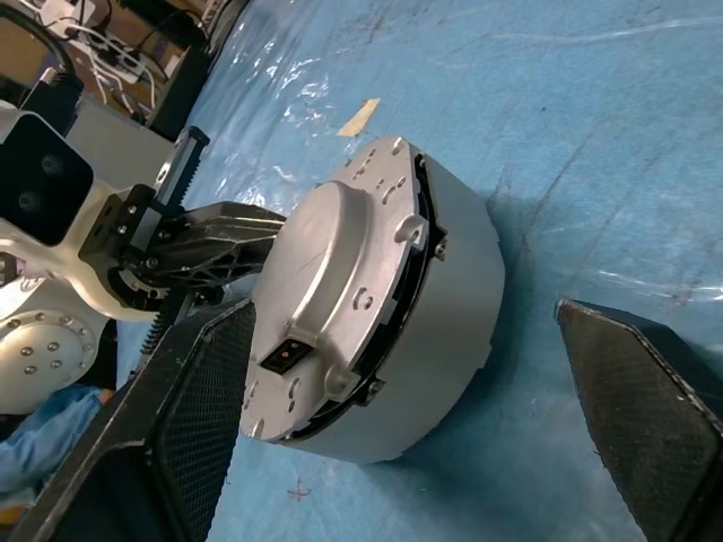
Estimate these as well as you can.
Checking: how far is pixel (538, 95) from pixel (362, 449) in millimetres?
130

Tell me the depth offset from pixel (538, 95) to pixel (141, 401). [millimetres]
-91

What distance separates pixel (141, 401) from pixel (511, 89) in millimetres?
160

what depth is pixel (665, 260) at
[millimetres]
100

